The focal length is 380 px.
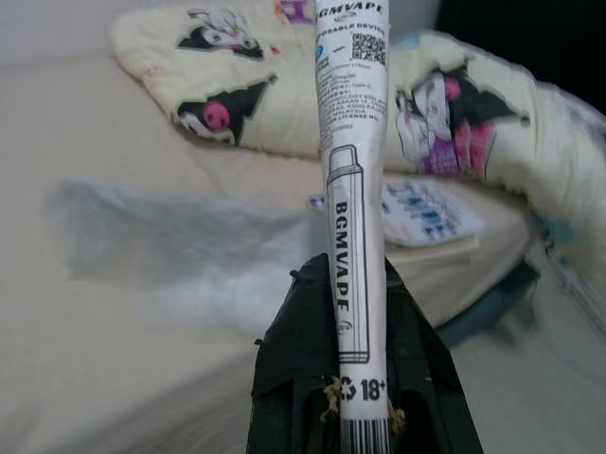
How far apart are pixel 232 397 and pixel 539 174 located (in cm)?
48.9

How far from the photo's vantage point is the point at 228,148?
646mm

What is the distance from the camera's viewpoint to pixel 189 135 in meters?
0.669

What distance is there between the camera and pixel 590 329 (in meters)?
0.925

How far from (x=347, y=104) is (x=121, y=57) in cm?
89.7

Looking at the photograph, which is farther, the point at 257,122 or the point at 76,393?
the point at 257,122

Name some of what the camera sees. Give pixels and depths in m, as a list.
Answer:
- white vape box (352, 189): 0.075 m

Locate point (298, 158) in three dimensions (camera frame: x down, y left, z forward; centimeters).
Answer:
(-10.1, 0.9, 63.4)

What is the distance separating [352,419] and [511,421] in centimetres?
91.3

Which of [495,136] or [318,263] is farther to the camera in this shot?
[495,136]

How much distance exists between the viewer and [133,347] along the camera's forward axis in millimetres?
401

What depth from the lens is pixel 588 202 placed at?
529 millimetres

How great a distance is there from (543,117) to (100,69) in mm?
862

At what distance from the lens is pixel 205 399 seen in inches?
15.04

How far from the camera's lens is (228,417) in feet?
1.353

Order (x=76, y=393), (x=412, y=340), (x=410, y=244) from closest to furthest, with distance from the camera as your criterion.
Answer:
1. (x=412, y=340)
2. (x=76, y=393)
3. (x=410, y=244)

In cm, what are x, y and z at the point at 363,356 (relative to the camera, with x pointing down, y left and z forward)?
(2.3, -1.0, 6.4)

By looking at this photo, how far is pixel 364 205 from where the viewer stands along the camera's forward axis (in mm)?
73
